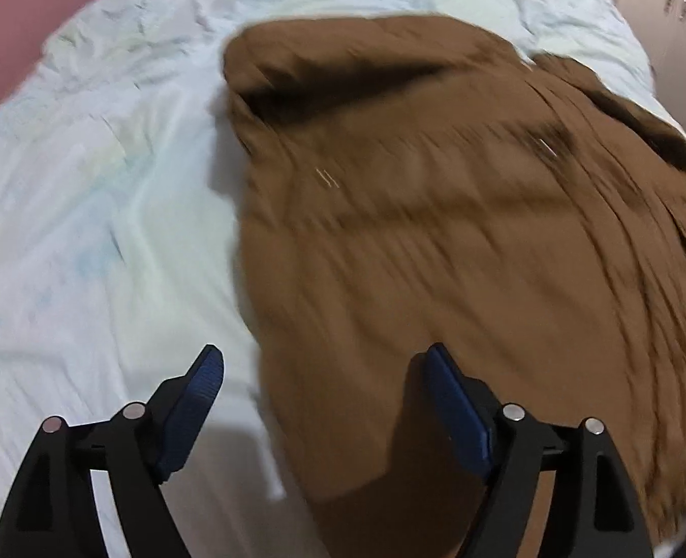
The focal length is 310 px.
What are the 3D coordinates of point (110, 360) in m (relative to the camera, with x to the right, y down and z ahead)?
(-0.128, 0.047, 0.137)

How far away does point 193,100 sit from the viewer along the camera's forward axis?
10.27 inches

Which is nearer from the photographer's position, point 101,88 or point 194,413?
point 194,413

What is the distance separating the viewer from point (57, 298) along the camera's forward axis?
0.149 metres

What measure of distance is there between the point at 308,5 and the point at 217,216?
1.555 ft

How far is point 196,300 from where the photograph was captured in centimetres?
16.7

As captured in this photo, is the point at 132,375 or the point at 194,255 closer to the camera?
the point at 132,375

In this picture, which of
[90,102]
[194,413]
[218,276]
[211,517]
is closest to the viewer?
[194,413]

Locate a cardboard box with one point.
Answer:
(678, 16)

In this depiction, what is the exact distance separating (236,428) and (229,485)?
3.0 cm

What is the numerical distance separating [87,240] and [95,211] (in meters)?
0.029

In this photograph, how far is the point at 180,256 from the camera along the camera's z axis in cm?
17.9

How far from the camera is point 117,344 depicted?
0.145 m

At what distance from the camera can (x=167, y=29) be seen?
1.205ft

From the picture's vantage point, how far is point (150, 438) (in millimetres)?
61

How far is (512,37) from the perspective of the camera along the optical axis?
40.0 centimetres

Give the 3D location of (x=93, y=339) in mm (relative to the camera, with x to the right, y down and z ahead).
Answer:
(-145, 37, 141)
